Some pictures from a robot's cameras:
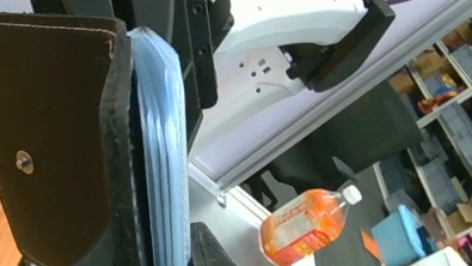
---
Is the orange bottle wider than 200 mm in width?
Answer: no
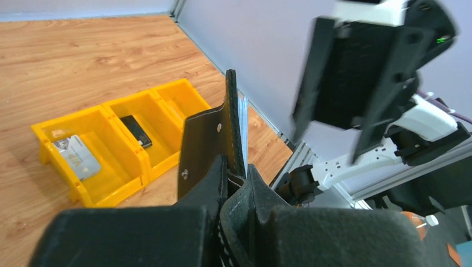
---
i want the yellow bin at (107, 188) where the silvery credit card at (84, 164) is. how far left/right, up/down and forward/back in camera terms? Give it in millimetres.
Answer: left by 33 mm / up by 50 mm / back by 18 mm
